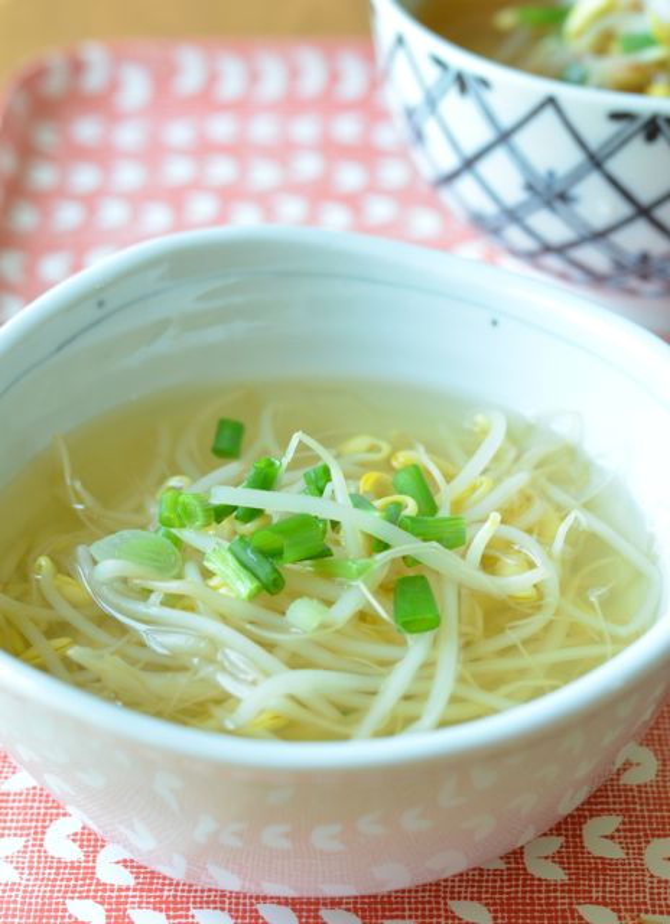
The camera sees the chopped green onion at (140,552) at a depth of 393 millimetres.
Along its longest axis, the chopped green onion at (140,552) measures 17 millimetres.
